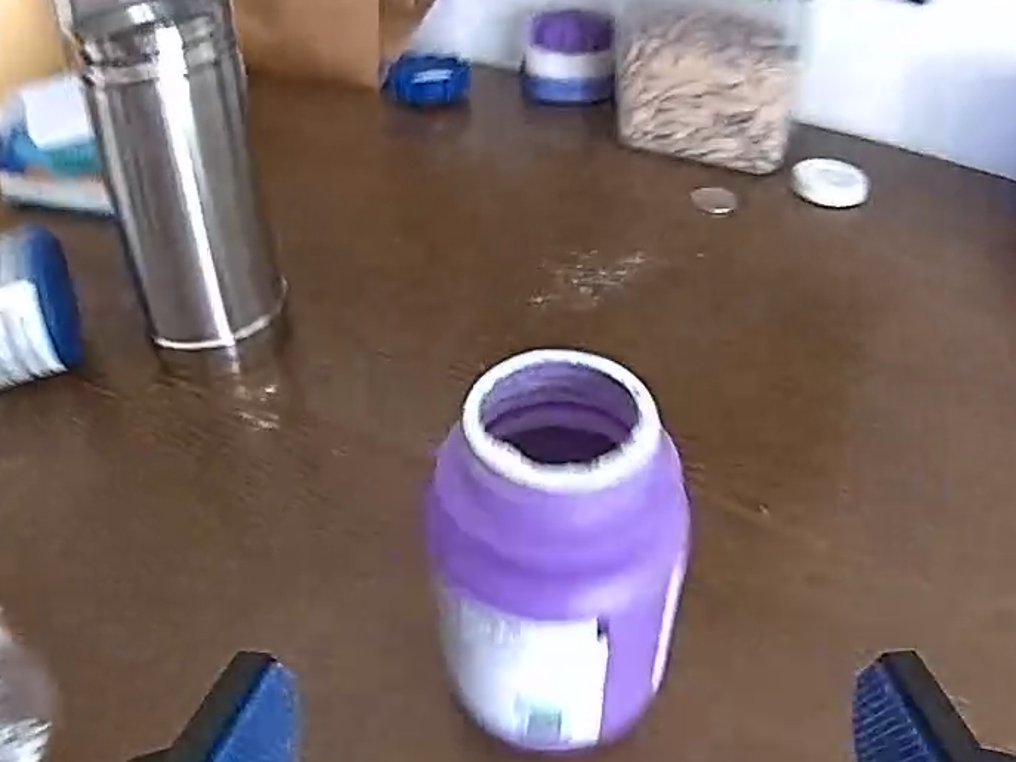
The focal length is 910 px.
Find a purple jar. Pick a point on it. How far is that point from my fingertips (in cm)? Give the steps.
Where the fingertips would meet: at (588, 666), depth ≈ 12.9 cm
Purple jar: at (555, 499), depth ≈ 18.1 cm
Forward = object depth − fingertip depth = 18.1 − 12.9 = 5.2 cm
Right of the fingertips ≈ -0.6 cm
Down from the fingertips ≈ -2.0 cm
Total distance = √(forward² + right² + down²) = √(5.2² + (-0.6)² + (-2.0)²) = 5.6 cm
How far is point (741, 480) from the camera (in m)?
0.314
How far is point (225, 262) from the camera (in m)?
0.321
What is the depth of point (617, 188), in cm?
46.4
